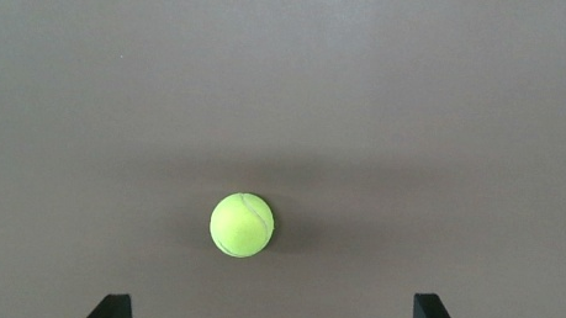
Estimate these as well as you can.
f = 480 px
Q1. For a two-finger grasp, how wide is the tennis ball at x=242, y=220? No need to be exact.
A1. 7 centimetres.

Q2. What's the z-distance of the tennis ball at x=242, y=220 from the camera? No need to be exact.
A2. 50 centimetres.

